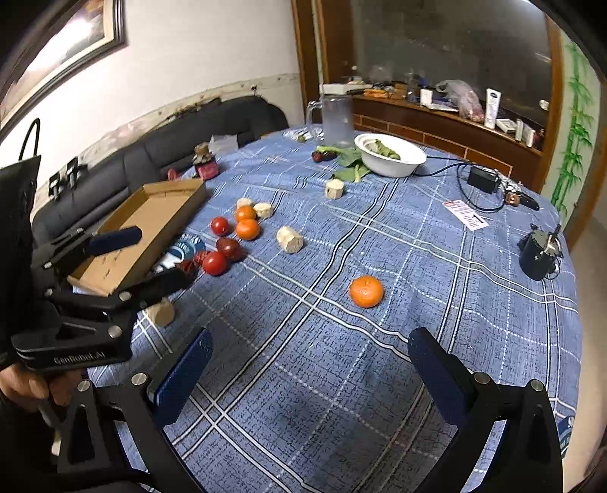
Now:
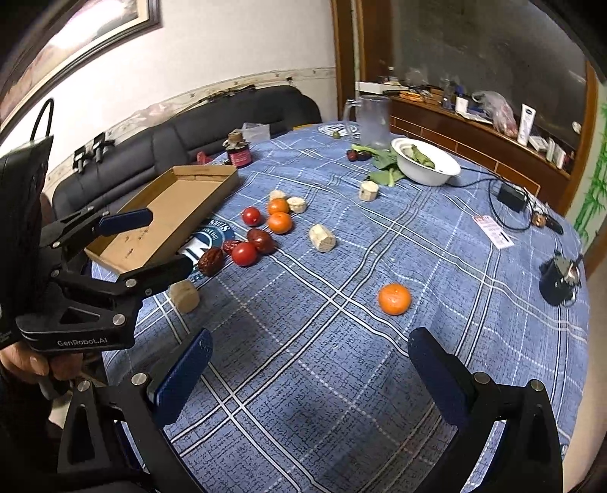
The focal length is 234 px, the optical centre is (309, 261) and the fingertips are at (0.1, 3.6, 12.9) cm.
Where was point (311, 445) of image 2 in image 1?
[297, 446]
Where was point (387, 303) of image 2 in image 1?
[358, 296]
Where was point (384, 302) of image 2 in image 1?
[355, 295]
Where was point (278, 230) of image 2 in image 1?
[246, 236]
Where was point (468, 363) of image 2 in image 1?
[452, 348]
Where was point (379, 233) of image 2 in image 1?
[347, 229]
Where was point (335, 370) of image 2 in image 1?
[312, 369]
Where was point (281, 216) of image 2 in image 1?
[248, 222]
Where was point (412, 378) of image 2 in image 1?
[395, 369]
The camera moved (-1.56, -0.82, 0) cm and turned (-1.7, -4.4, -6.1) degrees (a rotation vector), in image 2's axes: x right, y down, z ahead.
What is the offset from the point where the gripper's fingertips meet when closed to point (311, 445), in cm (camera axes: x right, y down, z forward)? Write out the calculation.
Match in image 1: (297, 446)
Lens distortion: too large to triangulate
Depth ≈ 14.8 cm
Right of the camera ≈ 0.2 cm
Down from the camera ≈ 15.1 cm
Offset = (right, down, depth) − fingertips = (0.2, 15.1, 14.8) − (0.1, 3.6, 12.9) = (0.1, 11.5, 1.9) cm
Between the fingers? no
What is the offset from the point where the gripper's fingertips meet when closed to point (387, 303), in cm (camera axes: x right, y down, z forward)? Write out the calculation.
Match in image 1: (358, 296)
Lens distortion: too large to triangulate
Depth ≈ 22.5 cm
Right of the camera ≈ 7.8 cm
Down from the camera ≈ 4.3 cm
Offset = (right, down, depth) − fingertips = (7.8, 4.3, 22.5) − (0.1, 3.6, 12.9) = (7.7, 0.7, 9.6) cm
Between the fingers? no
